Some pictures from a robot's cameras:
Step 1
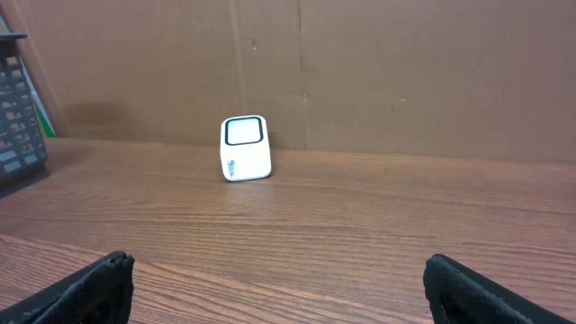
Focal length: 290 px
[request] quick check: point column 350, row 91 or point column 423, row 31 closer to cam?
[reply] point column 423, row 31
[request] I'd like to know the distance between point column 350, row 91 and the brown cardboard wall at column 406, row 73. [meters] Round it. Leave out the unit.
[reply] 0.11
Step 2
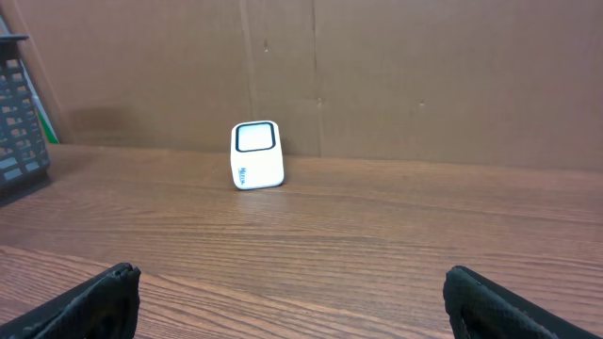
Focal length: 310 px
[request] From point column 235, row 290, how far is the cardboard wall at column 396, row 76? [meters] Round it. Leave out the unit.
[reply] 0.44
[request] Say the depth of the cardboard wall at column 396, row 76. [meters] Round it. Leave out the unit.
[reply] 0.55
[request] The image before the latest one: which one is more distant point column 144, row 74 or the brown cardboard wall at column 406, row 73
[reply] point column 144, row 74
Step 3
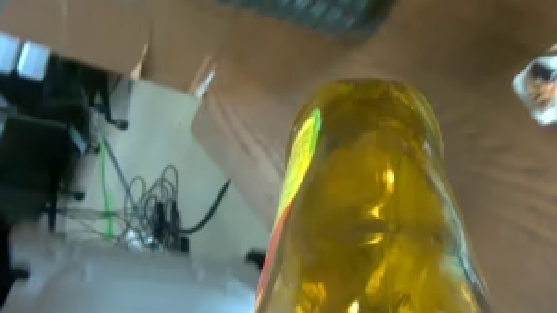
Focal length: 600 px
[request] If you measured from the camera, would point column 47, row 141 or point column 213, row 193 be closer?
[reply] point column 213, row 193
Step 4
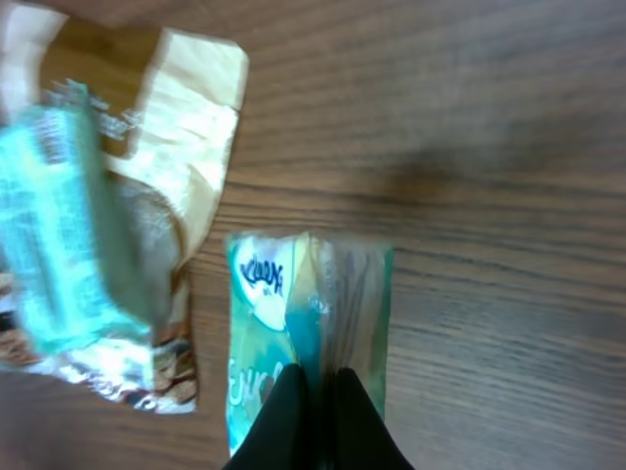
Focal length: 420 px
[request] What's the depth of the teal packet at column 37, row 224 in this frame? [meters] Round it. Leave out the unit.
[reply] 0.21
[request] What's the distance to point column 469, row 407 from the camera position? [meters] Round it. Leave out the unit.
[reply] 0.20
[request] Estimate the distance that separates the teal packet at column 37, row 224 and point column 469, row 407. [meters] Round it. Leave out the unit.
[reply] 0.23
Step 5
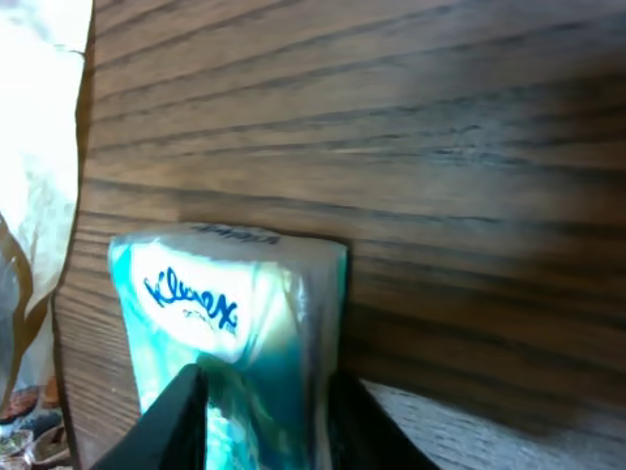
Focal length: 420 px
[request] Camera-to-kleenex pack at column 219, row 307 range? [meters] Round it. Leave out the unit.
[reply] 0.09
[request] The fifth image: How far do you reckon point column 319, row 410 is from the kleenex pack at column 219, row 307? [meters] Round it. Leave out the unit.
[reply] 0.03
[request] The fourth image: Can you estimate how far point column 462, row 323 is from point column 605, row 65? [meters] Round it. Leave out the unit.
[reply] 0.11
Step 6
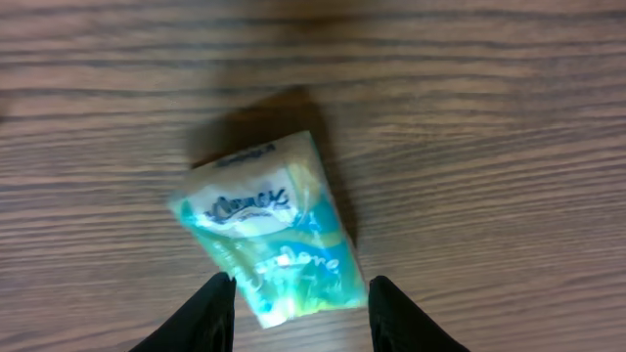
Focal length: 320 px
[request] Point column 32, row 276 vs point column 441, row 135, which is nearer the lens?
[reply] point column 441, row 135
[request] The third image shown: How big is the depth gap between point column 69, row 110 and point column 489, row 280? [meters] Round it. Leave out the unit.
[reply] 3.85
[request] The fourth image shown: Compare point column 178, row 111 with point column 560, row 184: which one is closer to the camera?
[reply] point column 560, row 184
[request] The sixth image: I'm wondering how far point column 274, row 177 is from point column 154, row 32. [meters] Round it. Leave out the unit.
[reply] 0.06
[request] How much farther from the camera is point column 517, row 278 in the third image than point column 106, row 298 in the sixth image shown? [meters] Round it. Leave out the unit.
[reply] 0.33
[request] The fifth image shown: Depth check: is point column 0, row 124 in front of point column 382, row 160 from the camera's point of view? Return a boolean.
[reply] False
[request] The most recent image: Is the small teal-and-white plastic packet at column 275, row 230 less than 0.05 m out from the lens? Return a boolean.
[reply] False
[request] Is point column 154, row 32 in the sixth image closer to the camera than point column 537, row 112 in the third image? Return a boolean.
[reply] True
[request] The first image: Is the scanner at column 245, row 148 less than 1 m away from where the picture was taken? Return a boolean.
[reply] True
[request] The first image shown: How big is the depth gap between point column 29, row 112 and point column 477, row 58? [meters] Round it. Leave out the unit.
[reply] 0.08
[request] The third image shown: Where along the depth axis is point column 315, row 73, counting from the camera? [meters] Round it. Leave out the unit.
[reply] 0.81
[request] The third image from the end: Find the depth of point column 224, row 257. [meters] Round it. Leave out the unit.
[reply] 0.24
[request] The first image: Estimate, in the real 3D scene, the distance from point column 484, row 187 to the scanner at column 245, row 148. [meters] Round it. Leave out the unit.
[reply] 0.40
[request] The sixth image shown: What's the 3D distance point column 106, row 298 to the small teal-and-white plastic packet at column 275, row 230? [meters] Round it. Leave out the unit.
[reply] 0.12
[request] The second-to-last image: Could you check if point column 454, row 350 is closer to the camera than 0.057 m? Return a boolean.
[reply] False
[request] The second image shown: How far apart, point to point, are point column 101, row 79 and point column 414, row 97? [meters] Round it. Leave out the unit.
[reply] 0.74
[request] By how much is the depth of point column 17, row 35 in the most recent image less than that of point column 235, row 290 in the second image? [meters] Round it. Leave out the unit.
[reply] 0.24
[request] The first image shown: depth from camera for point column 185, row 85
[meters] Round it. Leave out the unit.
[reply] 0.69
